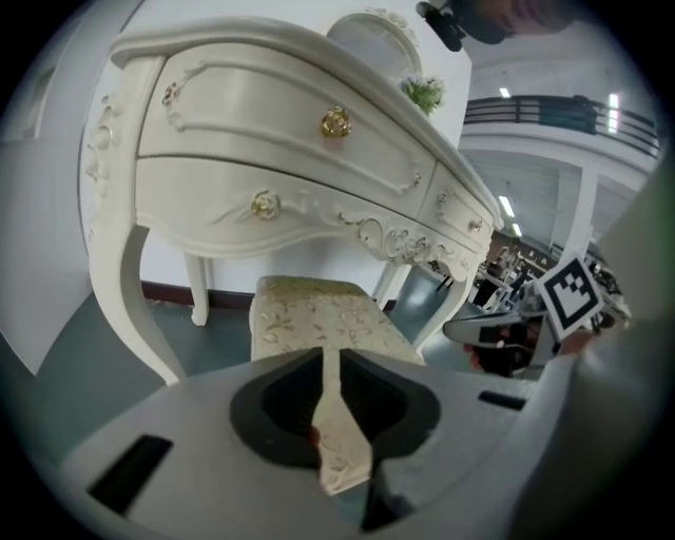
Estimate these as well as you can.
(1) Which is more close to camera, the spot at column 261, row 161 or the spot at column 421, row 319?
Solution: the spot at column 261, row 161
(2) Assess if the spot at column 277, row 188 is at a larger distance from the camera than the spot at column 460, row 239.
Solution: no
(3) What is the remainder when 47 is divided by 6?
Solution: The remainder is 5.
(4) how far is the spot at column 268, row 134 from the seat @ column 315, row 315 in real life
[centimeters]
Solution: about 23.5 cm
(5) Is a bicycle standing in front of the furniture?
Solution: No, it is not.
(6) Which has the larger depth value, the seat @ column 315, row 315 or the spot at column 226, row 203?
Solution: the seat @ column 315, row 315
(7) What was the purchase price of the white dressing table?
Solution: The price of the dressing table cannot be determined from the photo.
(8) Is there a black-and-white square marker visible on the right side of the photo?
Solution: Yes, there is.
